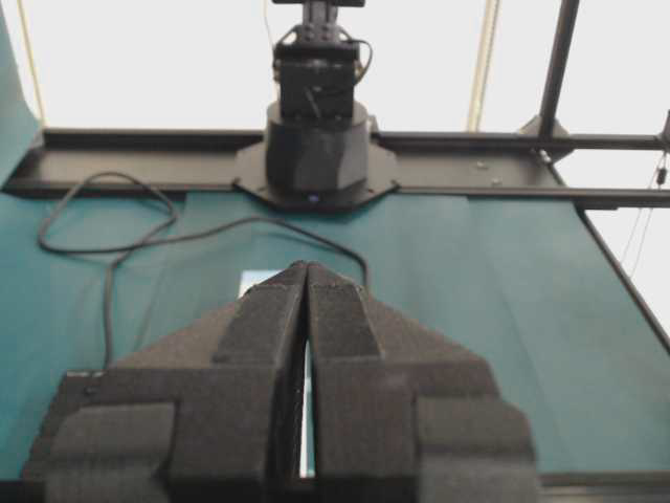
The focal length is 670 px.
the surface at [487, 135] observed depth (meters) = 0.948
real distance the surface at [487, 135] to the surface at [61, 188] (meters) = 0.574
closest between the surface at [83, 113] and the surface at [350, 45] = surface at [350, 45]
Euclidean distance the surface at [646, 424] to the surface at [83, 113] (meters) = 1.159
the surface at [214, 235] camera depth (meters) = 0.728
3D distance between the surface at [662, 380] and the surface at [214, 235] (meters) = 0.455
